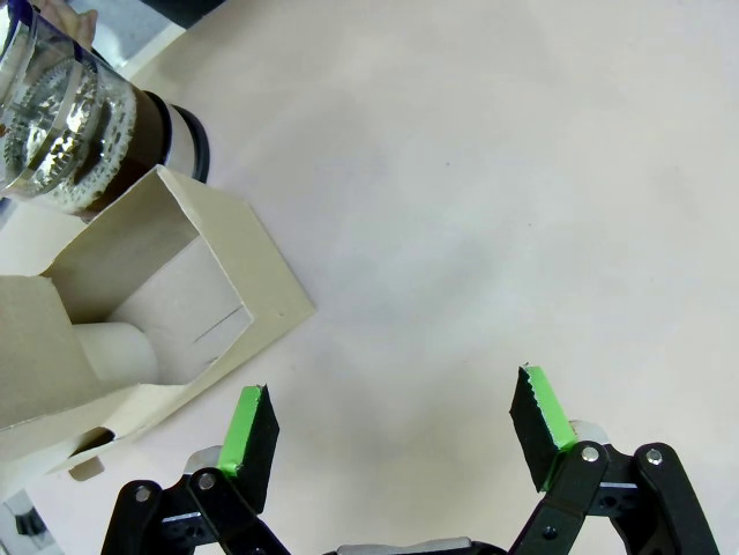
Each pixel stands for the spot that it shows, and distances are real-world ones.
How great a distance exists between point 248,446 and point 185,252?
0.185 metres

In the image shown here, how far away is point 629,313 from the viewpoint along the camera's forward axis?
8.47 inches

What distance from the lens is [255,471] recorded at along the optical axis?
10.3cm

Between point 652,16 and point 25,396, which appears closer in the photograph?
point 25,396

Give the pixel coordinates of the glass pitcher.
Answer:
(69, 128)

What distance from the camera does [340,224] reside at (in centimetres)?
24.1

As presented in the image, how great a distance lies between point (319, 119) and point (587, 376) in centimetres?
22.3

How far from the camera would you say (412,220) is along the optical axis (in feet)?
0.772

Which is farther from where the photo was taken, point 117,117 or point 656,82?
point 656,82

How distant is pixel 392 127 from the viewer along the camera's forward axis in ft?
0.785

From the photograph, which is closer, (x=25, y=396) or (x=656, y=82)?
(x=25, y=396)

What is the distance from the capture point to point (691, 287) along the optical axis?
209 millimetres

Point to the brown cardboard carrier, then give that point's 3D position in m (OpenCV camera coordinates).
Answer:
(151, 301), at (-0.146, 0.012, 0.256)

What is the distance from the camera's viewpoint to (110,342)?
0.220m

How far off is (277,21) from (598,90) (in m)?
0.224

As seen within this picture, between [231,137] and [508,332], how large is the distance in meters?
0.210

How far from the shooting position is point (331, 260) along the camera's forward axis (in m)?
0.241

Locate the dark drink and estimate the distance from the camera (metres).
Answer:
(142,126), 0.189 metres

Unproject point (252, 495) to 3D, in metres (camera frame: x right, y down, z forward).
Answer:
(-0.031, 0.056, 0.098)

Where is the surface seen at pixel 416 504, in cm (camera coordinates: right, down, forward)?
(2.8, 13.3, 22.8)
